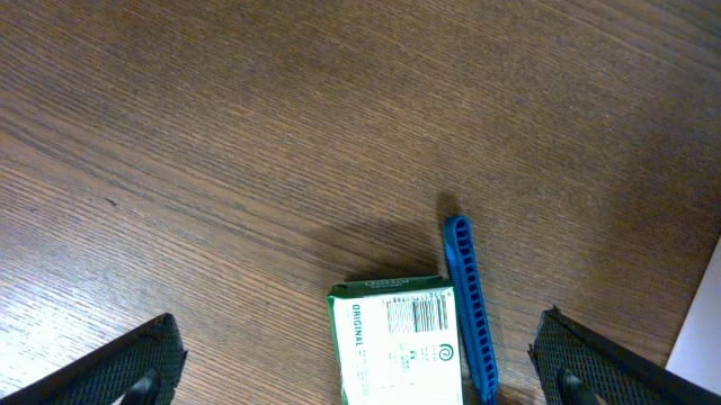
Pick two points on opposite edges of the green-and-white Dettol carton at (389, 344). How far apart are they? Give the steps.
Physical size ≈ 5.2 cm
Opposite edges: (336, 348), (457, 339)
Size in pixels = √((457 − 336)² + (348 − 339)²) = 121 px
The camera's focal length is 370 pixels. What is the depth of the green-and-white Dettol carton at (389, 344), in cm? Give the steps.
Distance from the camera = focal length × physical size ÷ size in pixels = 370 × 5.2 ÷ 121 = 15.9 cm
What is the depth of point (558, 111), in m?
0.18
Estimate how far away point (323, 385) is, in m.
0.18
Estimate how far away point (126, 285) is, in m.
0.18
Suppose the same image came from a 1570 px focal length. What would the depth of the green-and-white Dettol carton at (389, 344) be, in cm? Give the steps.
Distance from the camera = focal length × physical size ÷ size in pixels = 1570 × 5.2 ÷ 121 = 67.5 cm
